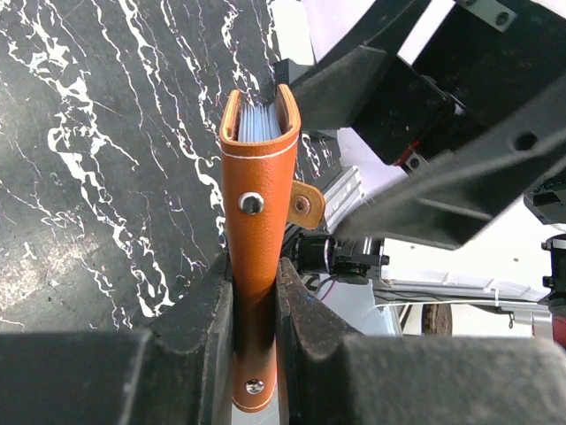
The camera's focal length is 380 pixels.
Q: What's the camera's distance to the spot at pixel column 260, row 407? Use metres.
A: It's roughly 0.142 m from the lens.
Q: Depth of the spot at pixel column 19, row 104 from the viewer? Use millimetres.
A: 295 mm, roughly.
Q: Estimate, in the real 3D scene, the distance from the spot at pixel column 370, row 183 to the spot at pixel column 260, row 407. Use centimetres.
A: approx 73.5 cm
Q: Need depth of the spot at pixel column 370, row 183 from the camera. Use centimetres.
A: Around 83.8 cm.
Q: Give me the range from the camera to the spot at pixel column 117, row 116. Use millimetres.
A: Somewhere near 370 mm.
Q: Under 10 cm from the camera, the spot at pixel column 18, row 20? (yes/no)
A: No
